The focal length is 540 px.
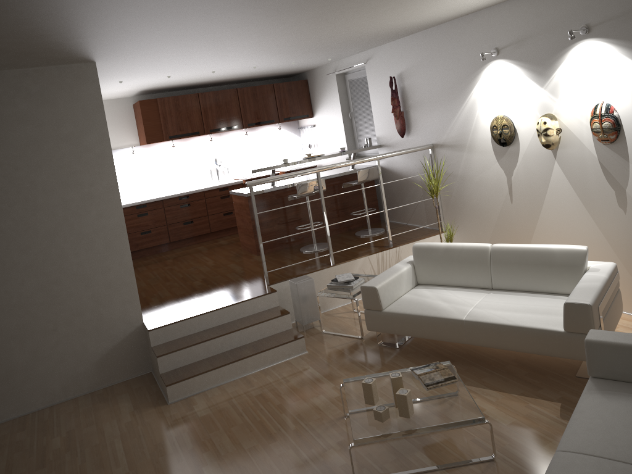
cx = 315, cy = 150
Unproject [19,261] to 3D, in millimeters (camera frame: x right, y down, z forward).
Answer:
(-2428, 908, 4426)

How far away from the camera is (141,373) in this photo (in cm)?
483

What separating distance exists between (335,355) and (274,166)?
265 cm

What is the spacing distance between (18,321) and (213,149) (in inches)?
185

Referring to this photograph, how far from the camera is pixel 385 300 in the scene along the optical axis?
14.6ft

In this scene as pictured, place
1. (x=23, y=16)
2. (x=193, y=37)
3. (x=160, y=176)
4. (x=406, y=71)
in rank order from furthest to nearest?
1. (x=160, y=176)
2. (x=406, y=71)
3. (x=193, y=37)
4. (x=23, y=16)

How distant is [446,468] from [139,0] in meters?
3.07

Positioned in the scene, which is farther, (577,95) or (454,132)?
(454,132)

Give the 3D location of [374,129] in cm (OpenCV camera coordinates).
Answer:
(83, -29, 766)

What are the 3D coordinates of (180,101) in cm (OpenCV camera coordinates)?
(-200, -72, 799)

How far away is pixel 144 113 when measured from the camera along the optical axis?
7.77 metres

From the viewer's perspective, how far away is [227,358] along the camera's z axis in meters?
4.52

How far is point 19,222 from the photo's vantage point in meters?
4.43

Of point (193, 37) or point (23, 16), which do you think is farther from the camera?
point (193, 37)

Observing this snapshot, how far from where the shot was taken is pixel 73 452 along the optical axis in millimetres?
3728

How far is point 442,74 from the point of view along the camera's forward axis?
5.98 metres

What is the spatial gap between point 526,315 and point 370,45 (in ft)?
12.8

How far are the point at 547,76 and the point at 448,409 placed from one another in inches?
119

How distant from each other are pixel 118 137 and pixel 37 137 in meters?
3.77

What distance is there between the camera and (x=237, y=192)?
6929 millimetres

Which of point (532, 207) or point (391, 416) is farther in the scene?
point (532, 207)

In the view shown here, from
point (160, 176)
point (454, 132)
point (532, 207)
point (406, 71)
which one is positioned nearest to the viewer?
point (532, 207)

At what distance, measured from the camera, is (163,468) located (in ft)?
11.1
